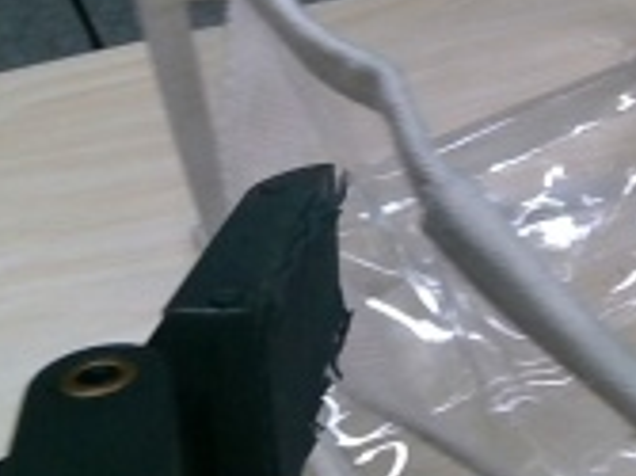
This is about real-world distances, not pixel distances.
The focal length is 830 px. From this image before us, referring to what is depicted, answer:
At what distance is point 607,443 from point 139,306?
0.168m

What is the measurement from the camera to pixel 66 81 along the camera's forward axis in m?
0.344

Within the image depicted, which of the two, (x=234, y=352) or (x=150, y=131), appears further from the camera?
(x=150, y=131)

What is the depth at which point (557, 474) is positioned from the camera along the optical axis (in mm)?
273

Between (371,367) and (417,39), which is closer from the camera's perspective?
(371,367)

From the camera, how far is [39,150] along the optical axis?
0.330 meters

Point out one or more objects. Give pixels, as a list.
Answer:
- white handle strap (474, 230)

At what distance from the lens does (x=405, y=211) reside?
30.7 centimetres

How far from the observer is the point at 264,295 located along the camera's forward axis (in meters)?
0.076

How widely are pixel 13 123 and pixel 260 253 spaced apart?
27.8 cm

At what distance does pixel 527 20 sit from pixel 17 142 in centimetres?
21.5

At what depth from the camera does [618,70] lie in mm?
346

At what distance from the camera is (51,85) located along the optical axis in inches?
13.51

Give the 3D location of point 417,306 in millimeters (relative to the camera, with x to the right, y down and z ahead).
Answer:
(36, 24, 296)

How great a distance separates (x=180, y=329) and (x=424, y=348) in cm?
22.5

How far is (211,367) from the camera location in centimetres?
7.5

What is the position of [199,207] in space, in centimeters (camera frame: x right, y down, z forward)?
(-4.0, -1.1, 30.5)

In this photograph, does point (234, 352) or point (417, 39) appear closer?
point (234, 352)
